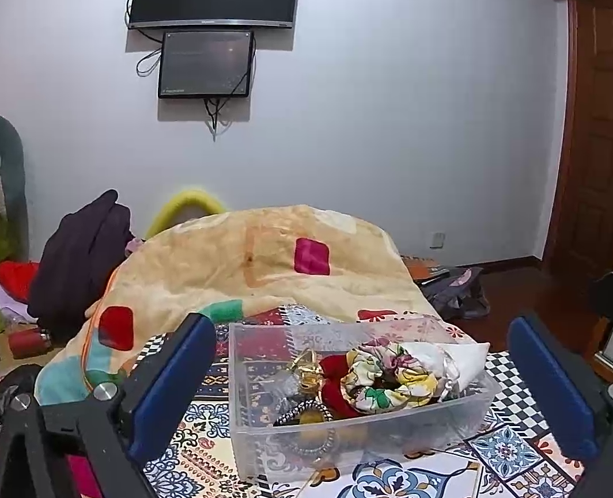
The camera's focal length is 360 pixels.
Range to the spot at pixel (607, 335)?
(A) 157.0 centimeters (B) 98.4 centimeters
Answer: B
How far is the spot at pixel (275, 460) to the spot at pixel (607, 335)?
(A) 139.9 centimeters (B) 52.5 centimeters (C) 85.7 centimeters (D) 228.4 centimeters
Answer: A
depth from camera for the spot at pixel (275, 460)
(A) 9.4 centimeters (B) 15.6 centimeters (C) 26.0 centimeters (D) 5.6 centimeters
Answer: C
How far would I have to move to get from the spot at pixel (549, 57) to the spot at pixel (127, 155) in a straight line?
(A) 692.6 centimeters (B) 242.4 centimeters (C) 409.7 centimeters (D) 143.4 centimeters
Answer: B
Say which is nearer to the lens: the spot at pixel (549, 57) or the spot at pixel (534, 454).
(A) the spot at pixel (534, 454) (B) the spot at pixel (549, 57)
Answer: A
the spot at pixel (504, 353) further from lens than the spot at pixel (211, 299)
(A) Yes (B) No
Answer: B
